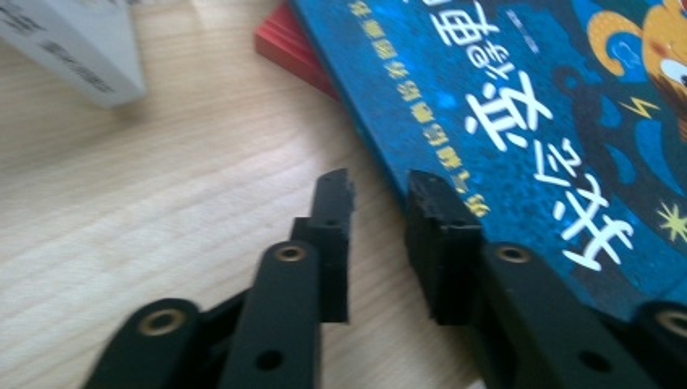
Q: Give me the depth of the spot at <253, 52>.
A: 148 millimetres.
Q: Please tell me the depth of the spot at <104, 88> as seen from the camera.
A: 109 millimetres.
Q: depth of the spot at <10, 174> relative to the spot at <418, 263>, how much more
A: 22 millimetres.
